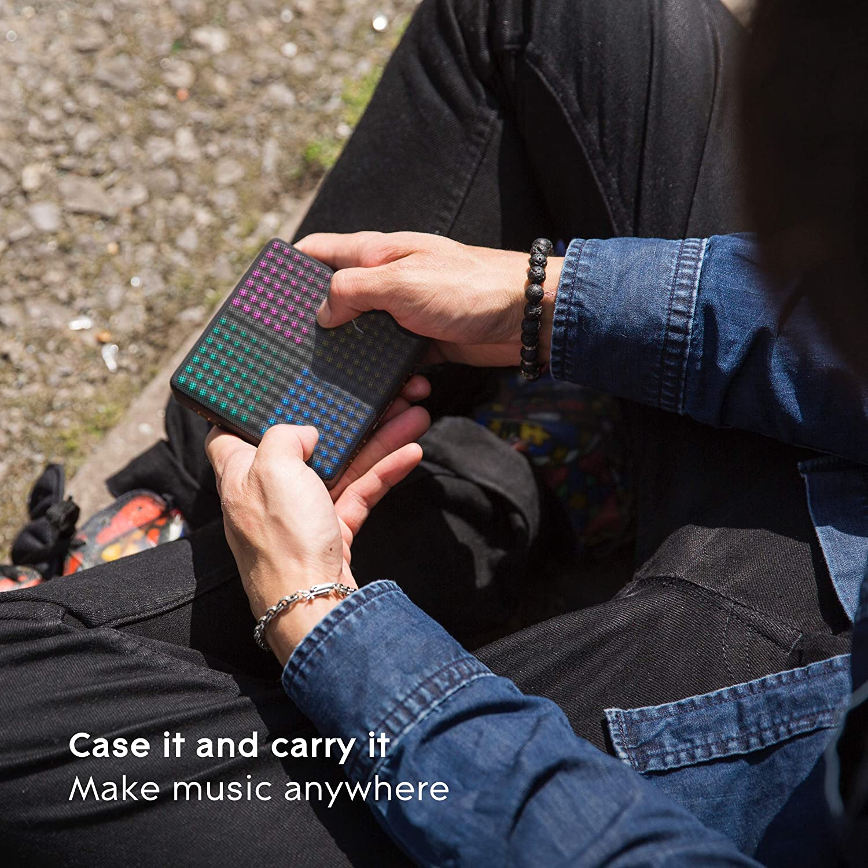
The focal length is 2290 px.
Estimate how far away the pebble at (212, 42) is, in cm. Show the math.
Opposite edges: (191, 38), (228, 38)
True size ≈ 2.2 cm
Size in the image = 228 - 191 = 37 px
Distance from the camera = focal length × true size / size in the image = 2290 × 2.2 / 37 = 136.2 cm
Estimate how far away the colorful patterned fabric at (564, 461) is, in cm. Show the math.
Opposite edges: (504, 376), (627, 527)
True size ≈ 10.1 cm
Size in the image = √((627 - 504)² + (527 - 376)²) = 195 px
Distance from the camera = focal length × true size / size in the image = 2290 × 10.1 / 195 = 118.6 cm
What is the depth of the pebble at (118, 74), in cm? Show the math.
Opposite edges: (94, 76), (140, 76)
True size ≈ 2.7 cm
Size in the image = 140 - 94 = 46 px
Distance from the camera = focal length × true size / size in the image = 2290 × 2.7 / 46 = 134.4 cm
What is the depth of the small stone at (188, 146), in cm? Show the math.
Opposite edges: (187, 126), (187, 161)
True size ≈ 2.0 cm
Size in the image = 161 - 126 = 35 px
Distance from the camera = focal length × true size / size in the image = 2290 × 2.0 / 35 = 130.9 cm
